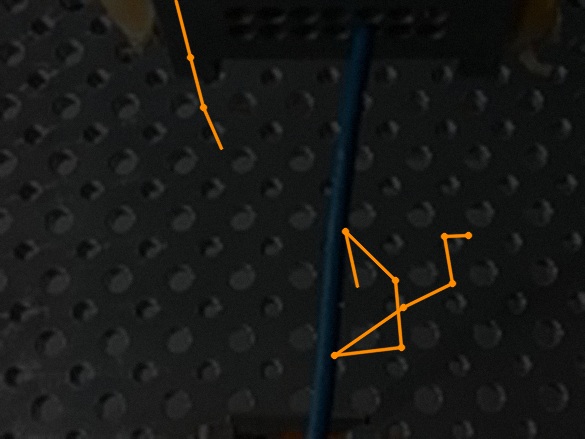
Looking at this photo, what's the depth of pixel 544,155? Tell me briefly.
Close to 0.354 meters.
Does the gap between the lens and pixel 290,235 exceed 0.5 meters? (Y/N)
N
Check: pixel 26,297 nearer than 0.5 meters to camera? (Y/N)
Y
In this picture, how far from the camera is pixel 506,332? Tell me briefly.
That's 0.339 meters.
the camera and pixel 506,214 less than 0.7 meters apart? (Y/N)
Y
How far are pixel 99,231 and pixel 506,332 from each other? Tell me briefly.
About 0.138 meters, straight-line.
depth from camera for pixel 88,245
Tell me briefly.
Close to 0.355 meters.
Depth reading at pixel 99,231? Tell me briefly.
It's about 0.352 meters away.
